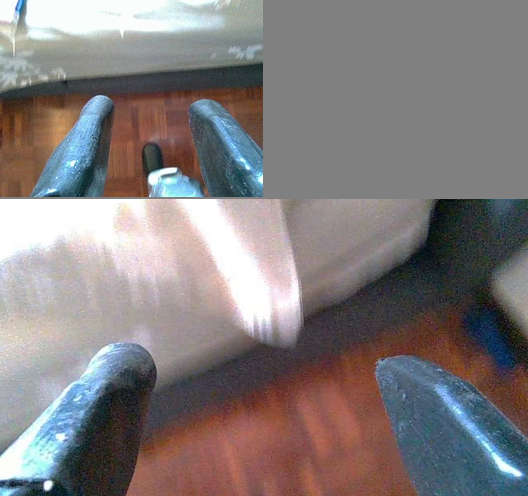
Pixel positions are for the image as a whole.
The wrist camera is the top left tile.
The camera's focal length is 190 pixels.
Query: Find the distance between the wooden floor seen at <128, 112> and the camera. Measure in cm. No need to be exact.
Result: 71
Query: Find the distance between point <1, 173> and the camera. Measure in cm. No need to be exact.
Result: 73
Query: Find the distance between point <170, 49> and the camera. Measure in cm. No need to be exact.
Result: 34
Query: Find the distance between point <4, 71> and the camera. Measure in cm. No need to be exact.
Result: 39
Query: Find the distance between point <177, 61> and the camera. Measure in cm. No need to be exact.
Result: 38
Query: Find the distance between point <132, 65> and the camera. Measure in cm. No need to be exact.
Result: 38
